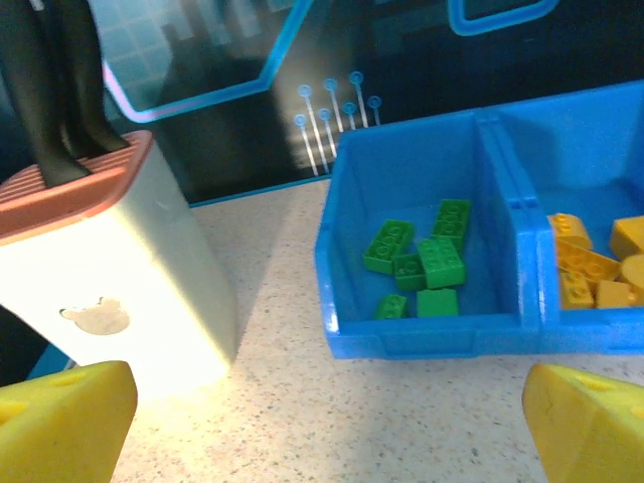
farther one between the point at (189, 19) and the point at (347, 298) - The point at (189, 19)
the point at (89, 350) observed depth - 32 cm
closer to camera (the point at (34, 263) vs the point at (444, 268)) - The point at (34, 263)
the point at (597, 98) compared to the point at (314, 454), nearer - The point at (314, 454)
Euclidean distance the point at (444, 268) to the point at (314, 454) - 18 cm
